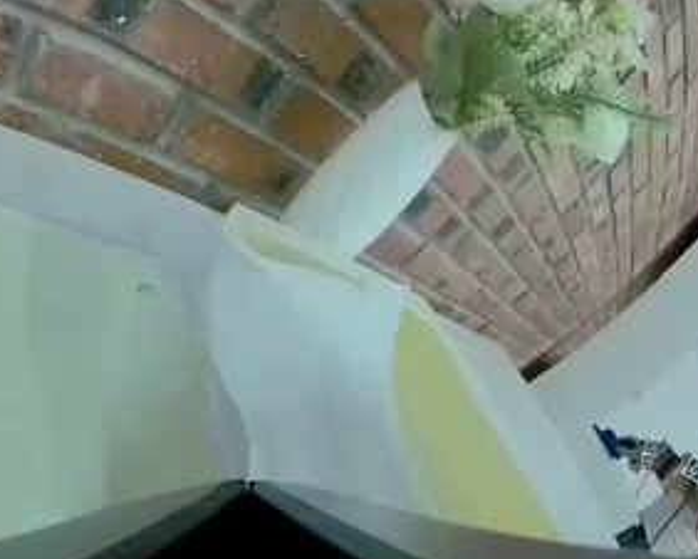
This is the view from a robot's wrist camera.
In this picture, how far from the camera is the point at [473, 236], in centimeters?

The camera is 57.1 centimeters from the point at [473, 236].

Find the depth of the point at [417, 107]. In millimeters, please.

Roughly 265 millimeters.

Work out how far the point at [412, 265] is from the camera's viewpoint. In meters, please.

0.553 meters from the camera.

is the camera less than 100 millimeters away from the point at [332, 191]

Nope.

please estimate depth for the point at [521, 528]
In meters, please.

I'd estimate 0.223 meters.

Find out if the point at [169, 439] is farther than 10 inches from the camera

Nope.

